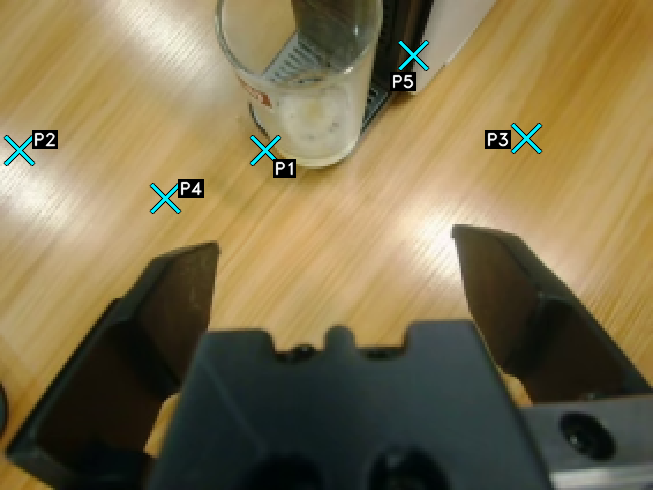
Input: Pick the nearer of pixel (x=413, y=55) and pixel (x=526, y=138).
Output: That would be pixel (x=413, y=55).
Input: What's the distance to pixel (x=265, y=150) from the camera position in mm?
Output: Pixel (x=265, y=150) sits about 235 mm away.
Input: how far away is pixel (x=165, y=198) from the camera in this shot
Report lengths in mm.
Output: Approximately 231 mm.
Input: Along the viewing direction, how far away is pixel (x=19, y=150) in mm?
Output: 237 mm from the camera.
